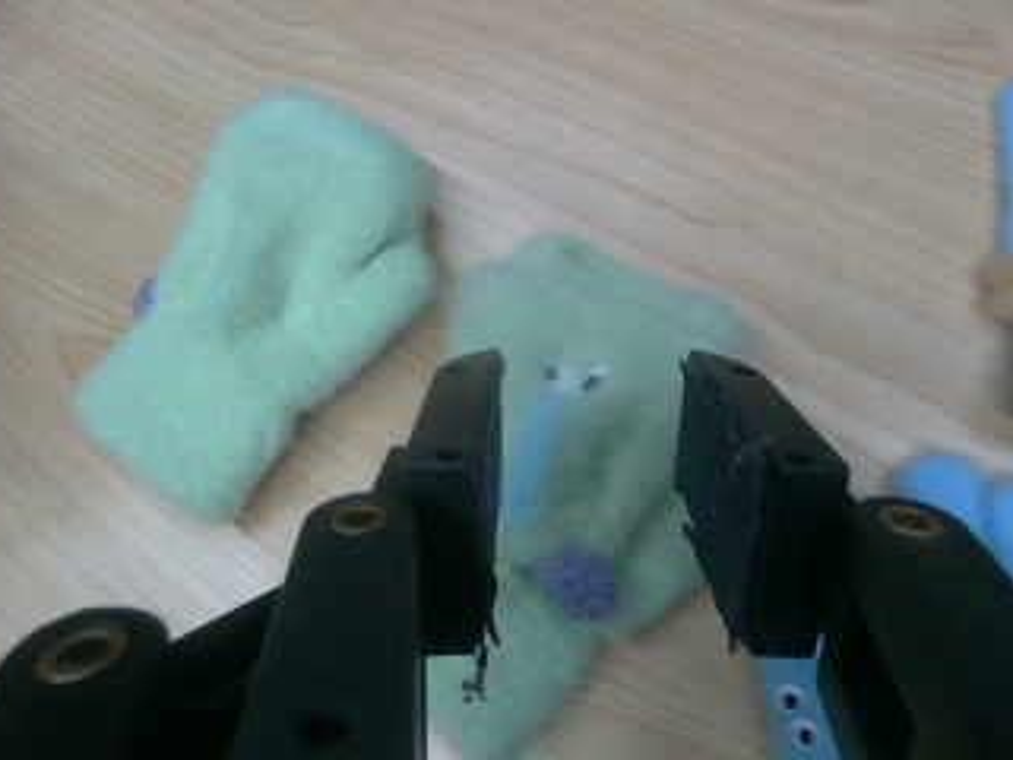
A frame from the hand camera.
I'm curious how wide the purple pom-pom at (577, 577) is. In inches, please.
0.7 in

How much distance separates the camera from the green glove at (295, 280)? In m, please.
0.177 m

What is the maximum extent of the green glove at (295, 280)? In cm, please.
10.7 cm

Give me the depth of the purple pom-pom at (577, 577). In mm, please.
142 mm

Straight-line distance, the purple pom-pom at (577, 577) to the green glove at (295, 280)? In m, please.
0.103 m

